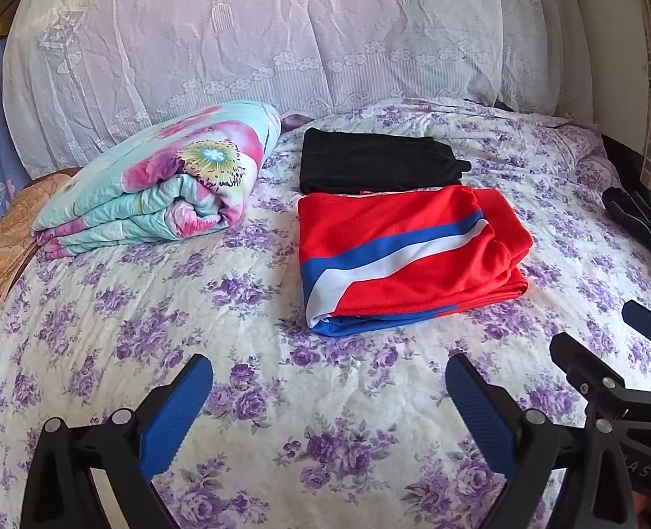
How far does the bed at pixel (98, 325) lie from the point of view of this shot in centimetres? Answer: 21.5
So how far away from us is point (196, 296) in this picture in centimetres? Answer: 23.3
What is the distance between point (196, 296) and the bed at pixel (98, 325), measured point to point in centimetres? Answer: 12.0
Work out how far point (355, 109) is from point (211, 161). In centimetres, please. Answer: 43.6
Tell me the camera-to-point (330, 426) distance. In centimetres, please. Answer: 15.6
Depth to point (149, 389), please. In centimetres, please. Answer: 16.2
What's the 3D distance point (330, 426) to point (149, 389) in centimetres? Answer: 13.1
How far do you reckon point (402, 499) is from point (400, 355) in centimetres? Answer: 10.6
